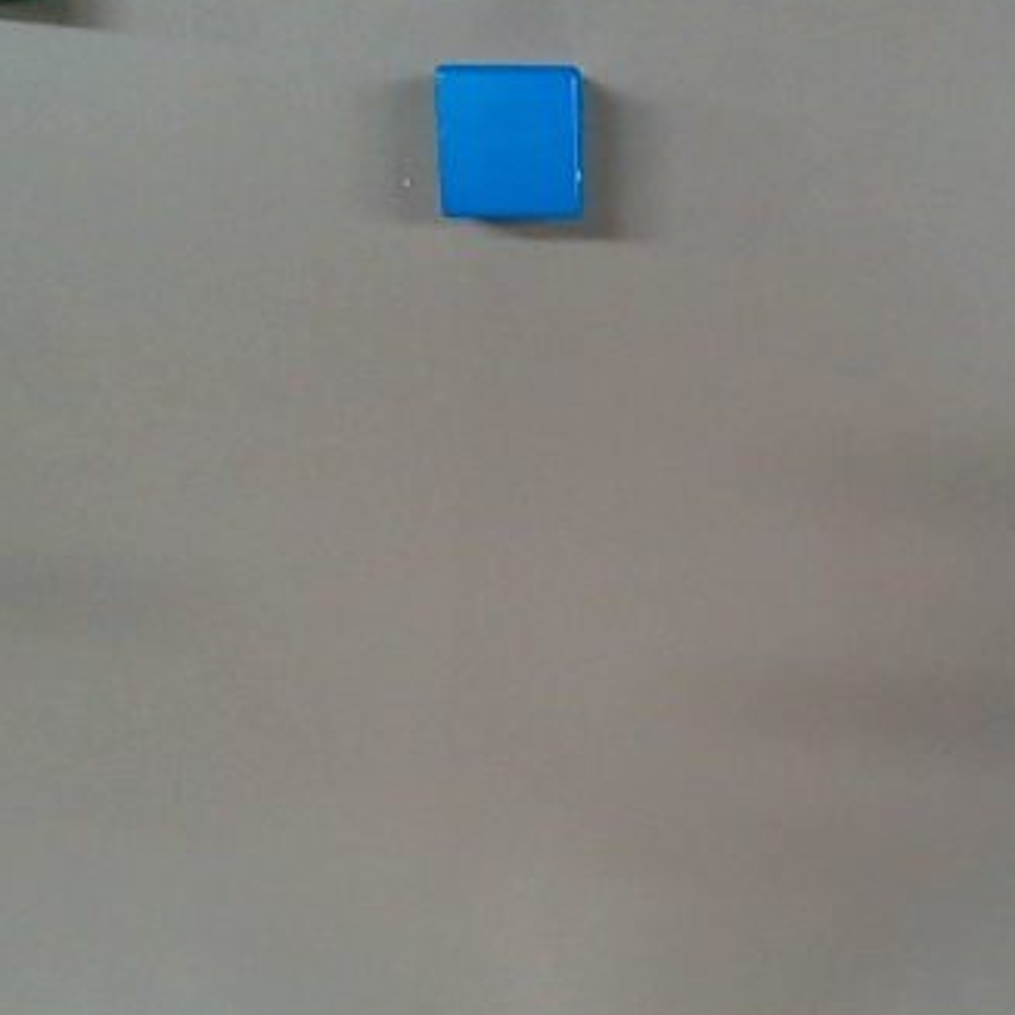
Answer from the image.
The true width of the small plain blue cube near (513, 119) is 49 millimeters.
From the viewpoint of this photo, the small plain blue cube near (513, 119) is 407 millimeters away.
